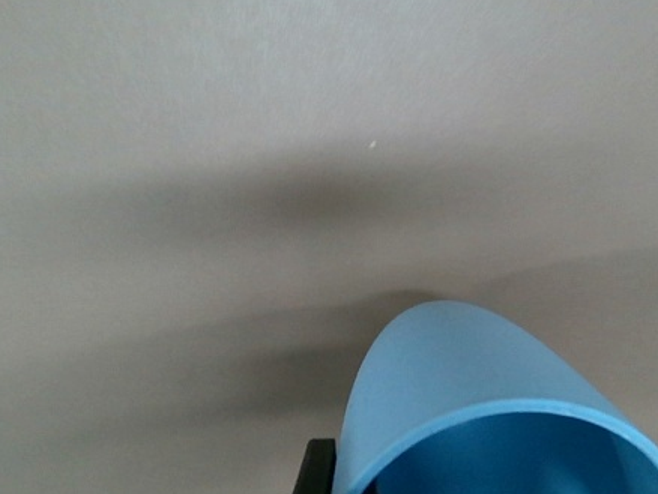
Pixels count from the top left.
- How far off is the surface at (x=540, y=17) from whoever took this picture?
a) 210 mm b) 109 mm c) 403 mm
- a) 210 mm
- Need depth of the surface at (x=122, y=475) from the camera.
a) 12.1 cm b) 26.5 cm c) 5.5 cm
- b) 26.5 cm
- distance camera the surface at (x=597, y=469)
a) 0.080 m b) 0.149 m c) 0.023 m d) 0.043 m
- b) 0.149 m
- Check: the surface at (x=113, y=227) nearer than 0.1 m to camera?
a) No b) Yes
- a) No
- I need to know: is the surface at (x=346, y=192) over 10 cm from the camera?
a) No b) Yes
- b) Yes
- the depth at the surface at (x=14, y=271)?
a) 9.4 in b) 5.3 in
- a) 9.4 in
